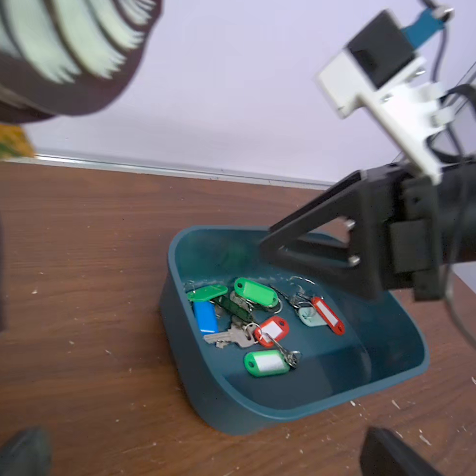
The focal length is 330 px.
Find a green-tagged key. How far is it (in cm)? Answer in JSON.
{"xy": [254, 292], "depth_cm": 35.3}
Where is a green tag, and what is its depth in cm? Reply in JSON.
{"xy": [263, 363], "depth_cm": 30.4}
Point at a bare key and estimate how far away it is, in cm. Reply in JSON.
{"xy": [234, 336], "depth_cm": 31.3}
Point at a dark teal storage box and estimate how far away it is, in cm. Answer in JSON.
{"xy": [364, 361], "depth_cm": 35.7}
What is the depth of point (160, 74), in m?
0.411
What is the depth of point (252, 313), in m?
0.338
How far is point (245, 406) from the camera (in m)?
0.211
